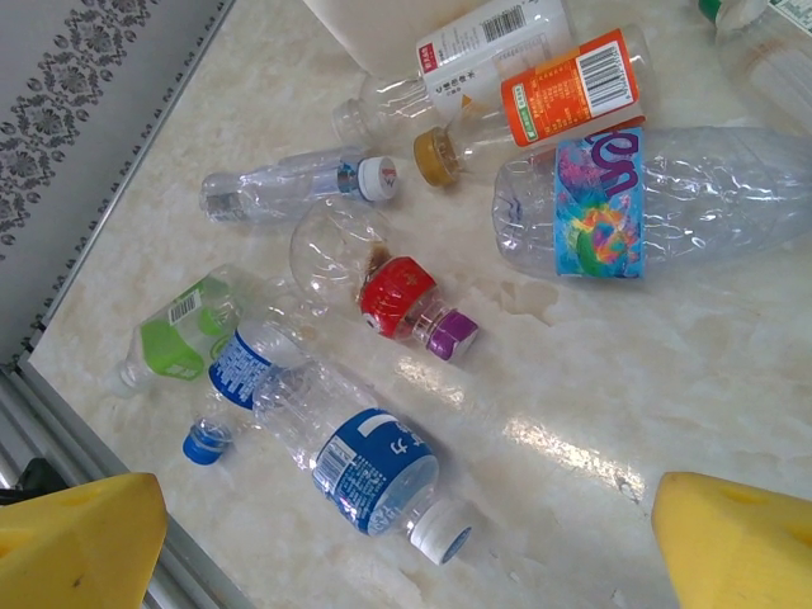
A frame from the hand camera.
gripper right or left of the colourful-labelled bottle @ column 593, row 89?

left

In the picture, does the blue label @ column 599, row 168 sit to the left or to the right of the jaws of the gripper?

right

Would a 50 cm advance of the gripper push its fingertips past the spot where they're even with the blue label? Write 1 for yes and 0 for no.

1

